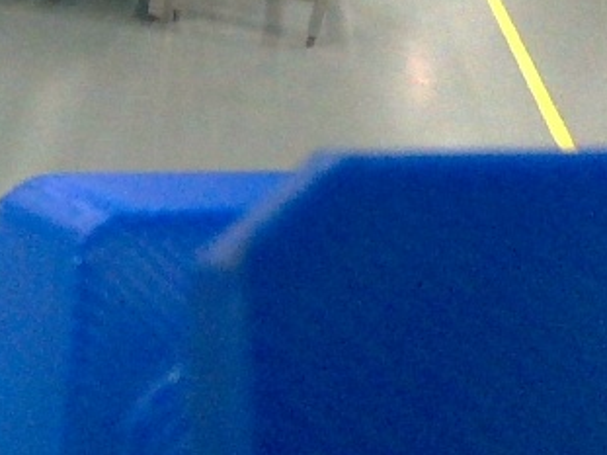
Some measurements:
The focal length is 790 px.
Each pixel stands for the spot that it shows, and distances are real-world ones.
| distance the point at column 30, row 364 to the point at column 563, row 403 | 0.050 m |
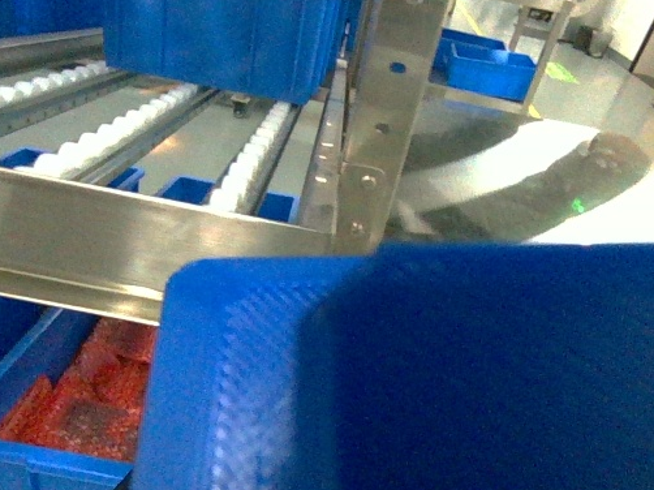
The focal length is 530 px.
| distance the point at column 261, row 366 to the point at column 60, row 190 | 0.316 m |
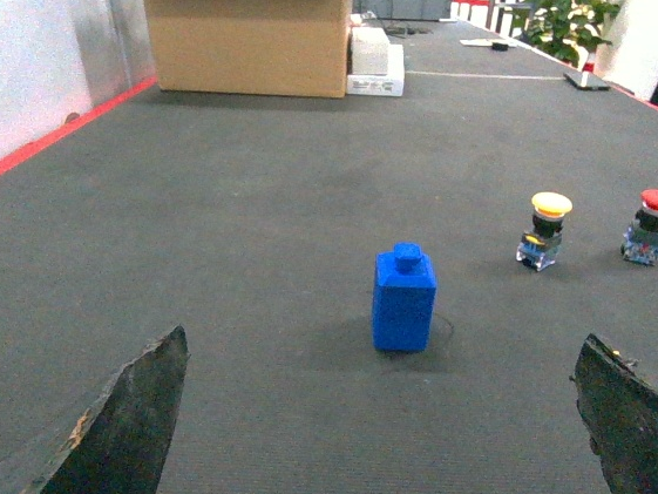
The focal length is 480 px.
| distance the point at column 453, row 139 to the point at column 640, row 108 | 0.584 m |
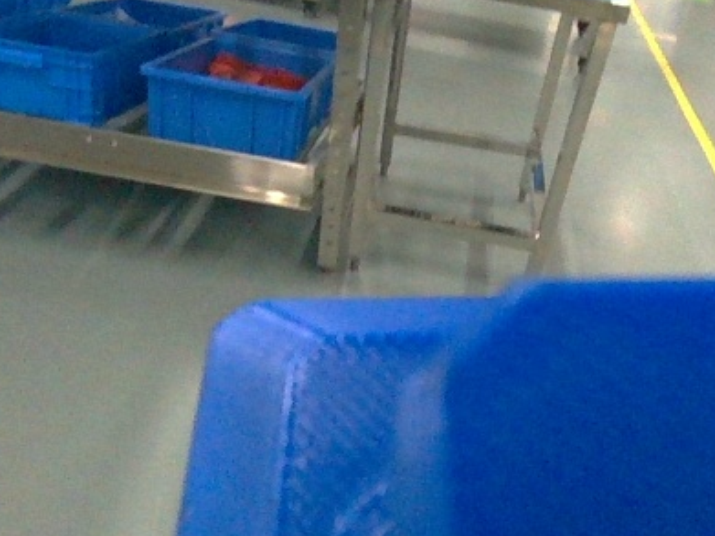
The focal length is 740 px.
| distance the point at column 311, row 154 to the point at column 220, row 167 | 0.209 m |
